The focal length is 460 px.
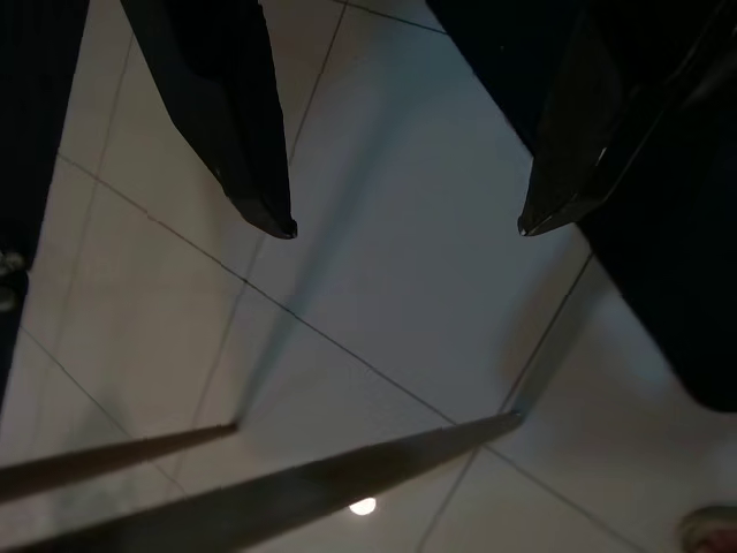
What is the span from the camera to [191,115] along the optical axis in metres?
0.07

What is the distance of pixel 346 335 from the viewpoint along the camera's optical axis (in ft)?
3.06

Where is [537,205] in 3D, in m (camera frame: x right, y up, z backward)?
(0.039, 0.018, -0.105)

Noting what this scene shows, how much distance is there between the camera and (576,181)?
0.09 meters

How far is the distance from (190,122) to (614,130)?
0.224ft

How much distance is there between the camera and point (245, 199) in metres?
0.09

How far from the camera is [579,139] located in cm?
8.0

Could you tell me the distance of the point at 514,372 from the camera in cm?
78.4

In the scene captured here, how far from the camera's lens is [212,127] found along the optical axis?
7.4cm

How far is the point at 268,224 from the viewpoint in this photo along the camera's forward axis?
0.345 ft

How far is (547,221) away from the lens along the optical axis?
104 millimetres

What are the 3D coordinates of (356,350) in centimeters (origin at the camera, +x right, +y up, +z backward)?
(-2.4, -13.3, -92.3)

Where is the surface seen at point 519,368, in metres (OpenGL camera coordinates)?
(0.259, -0.143, -0.780)
